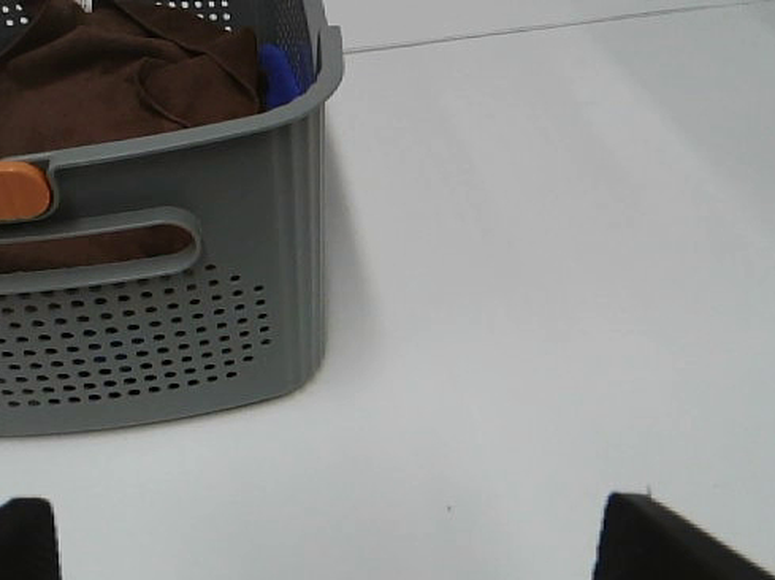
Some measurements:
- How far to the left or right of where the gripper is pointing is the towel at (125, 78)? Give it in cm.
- left: 12.1 cm
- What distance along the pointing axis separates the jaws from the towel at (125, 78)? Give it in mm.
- 426 mm
